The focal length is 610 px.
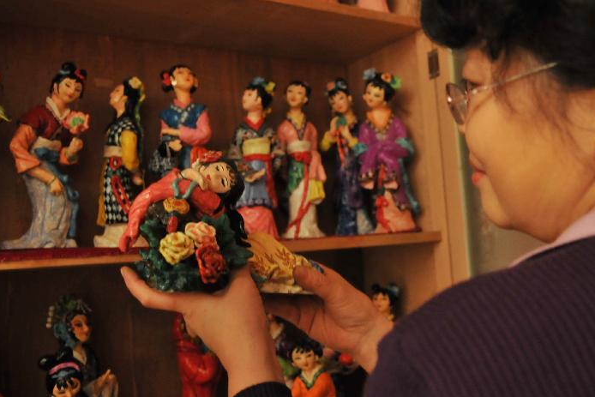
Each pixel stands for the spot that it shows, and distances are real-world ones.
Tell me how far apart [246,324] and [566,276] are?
0.37 metres

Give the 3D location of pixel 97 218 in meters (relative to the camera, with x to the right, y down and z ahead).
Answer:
(-0.43, 0.04, 1.32)

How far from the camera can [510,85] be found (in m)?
0.48

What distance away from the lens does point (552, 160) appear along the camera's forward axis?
0.48 meters

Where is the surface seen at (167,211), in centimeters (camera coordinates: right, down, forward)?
(-16, 2, 75)

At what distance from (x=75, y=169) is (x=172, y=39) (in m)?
0.38

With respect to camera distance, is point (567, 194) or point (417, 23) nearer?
point (567, 194)

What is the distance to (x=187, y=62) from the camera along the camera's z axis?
150 cm

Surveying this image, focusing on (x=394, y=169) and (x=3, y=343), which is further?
(x=394, y=169)

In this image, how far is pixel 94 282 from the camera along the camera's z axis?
52.6 inches

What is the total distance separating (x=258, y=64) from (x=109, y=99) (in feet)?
1.34

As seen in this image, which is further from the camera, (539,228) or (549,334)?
(539,228)

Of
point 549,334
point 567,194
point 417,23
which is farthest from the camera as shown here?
point 417,23

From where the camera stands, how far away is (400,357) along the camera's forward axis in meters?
0.35

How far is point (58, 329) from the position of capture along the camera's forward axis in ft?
3.95

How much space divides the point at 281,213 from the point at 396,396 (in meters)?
1.21

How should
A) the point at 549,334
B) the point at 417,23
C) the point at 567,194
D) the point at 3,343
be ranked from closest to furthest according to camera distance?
the point at 549,334, the point at 567,194, the point at 3,343, the point at 417,23

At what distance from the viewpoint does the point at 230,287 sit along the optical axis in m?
0.71

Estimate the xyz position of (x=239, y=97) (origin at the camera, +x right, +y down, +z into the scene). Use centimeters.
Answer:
(-15, -26, 157)

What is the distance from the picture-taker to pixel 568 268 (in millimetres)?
367

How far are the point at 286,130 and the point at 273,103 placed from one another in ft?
0.53

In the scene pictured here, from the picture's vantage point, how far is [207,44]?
1.49m

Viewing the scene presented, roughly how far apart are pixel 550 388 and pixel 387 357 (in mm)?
91
